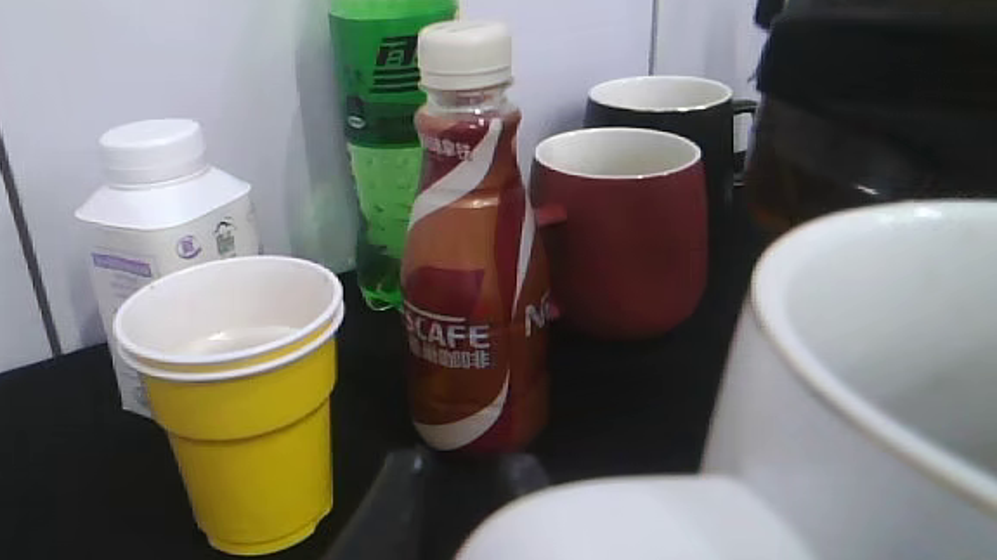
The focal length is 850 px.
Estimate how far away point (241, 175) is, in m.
0.428
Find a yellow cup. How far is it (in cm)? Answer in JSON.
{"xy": [224, 401], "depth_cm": 24.9}
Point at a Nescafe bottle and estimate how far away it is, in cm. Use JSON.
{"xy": [474, 278], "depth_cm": 29.0}
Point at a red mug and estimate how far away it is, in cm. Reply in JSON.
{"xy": [618, 193], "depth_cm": 36.2}
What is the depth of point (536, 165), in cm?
38.8
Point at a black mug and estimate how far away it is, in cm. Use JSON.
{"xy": [690, 106], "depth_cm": 49.1}
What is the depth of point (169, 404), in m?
0.254
